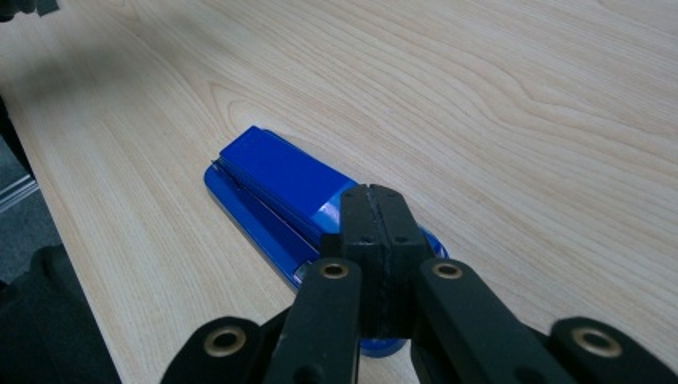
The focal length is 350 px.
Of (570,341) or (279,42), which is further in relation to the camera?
(279,42)

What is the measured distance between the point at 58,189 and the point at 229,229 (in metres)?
0.125

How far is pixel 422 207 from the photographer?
0.566 feet

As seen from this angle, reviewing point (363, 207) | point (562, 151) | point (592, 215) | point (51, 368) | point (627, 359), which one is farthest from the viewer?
point (51, 368)

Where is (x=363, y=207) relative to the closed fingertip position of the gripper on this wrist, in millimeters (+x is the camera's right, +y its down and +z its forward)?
(-1, -2, -10)

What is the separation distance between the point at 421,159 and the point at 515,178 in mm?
48

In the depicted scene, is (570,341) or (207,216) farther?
(207,216)

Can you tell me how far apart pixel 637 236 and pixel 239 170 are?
183 millimetres

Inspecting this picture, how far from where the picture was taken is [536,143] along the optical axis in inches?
7.21

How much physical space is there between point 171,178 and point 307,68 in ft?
0.386

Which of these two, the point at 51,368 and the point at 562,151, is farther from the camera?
the point at 51,368

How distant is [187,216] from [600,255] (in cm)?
20.0

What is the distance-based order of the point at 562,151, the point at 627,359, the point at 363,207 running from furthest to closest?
1. the point at 562,151
2. the point at 363,207
3. the point at 627,359

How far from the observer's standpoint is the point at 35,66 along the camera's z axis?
0.300 m

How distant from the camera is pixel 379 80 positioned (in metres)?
0.227

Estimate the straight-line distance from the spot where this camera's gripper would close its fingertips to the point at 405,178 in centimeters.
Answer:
7.7

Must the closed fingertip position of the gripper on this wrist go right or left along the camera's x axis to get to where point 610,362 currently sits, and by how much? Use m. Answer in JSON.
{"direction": "right", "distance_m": 0.031}

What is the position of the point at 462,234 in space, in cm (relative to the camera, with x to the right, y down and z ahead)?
(5.8, 2.0, 16.1)

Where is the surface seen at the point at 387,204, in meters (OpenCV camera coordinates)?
(0.015, 0.004, 0.105)

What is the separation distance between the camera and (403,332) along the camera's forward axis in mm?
80

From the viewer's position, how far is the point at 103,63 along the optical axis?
288 millimetres

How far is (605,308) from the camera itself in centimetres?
13.6

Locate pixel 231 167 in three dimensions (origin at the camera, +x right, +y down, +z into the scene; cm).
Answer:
(-5.5, -1.3, 17.9)

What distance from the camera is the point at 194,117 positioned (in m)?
0.234

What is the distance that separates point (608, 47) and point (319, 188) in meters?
0.204

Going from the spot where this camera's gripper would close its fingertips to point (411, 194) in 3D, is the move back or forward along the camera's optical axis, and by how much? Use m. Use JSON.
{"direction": "forward", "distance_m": 0.065}

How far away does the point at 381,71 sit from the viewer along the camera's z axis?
0.762ft
